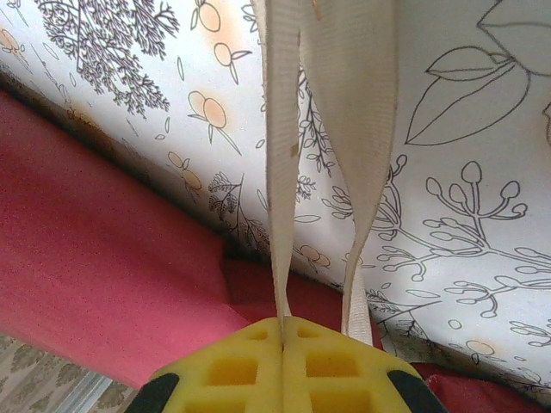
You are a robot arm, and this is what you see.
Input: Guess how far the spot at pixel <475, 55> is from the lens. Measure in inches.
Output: 2.3 in from the camera.
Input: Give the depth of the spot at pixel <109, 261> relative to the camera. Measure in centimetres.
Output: About 13.6 cm.
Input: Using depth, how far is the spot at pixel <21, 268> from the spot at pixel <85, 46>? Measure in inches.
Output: About 3.5 in, straight-line.
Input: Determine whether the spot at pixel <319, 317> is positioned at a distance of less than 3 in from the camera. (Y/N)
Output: N
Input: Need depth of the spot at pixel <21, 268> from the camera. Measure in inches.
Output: Depth: 5.1 in.
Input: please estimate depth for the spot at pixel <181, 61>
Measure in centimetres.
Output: Close to 9.8 cm.
